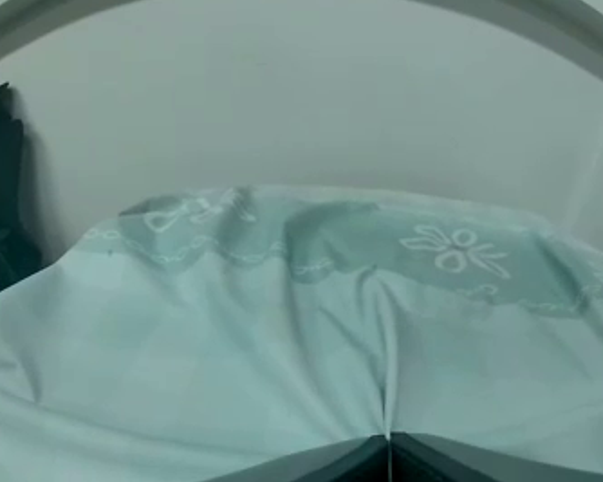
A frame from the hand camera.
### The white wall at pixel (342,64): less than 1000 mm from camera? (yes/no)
Yes

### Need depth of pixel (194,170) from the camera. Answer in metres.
0.978 m

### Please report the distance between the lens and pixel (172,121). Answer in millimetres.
920 mm

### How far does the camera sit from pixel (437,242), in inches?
12.2 in

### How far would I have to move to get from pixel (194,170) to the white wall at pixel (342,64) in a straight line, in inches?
23.0 in

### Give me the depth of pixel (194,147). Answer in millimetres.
945 mm

